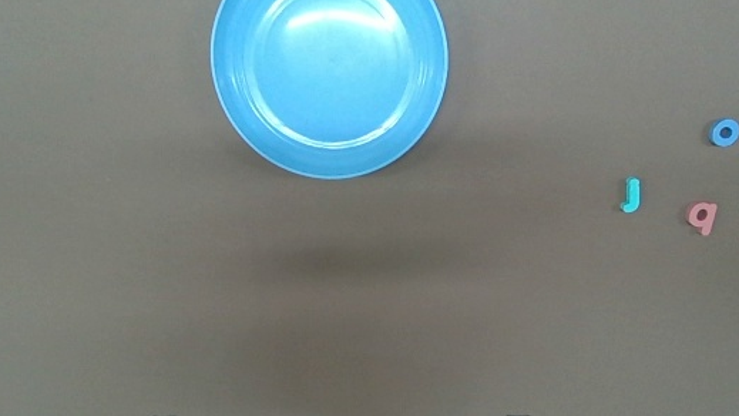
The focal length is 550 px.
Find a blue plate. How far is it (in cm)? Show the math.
Location: (328, 42)
Edges: (211, 56), (447, 56)
Span in pixels = 447 - 211 = 236 px
Physical span ≈ 19.9 cm
Distance = focal length · physical span / span in pixels = 550 · 19.9 / 236 = 46.4 cm
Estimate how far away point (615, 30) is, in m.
0.477
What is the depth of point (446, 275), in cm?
54.5
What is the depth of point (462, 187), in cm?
51.9
